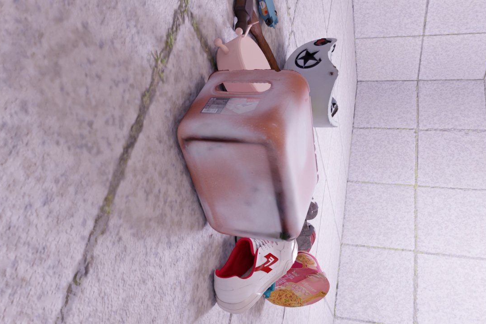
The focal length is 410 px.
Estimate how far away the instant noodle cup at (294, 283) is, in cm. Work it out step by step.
Edges: (312, 255), (274, 304)
Real span ≈ 16.6 cm
Span in the image = √((312 - 274)² + (304 - 255)²) = 62 px
Depth = focal length × real span / span in the image = 410 × 16.6 / 62 = 109.8 cm
